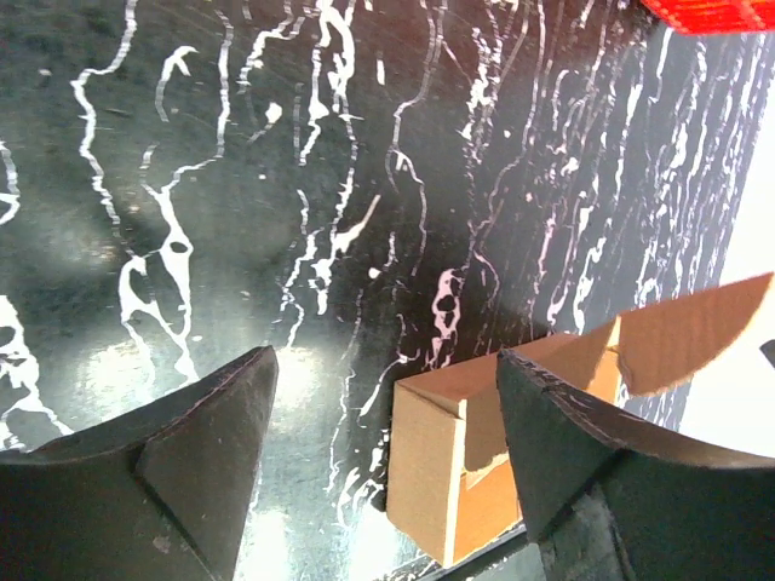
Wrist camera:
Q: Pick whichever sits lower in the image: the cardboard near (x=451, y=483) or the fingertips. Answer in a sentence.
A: The cardboard near (x=451, y=483) is lower in the image.
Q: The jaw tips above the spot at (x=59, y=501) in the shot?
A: Yes.
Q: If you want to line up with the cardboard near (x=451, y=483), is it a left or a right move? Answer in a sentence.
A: Horizontally, the cardboard near (x=451, y=483) is offset from the gripper to the right.
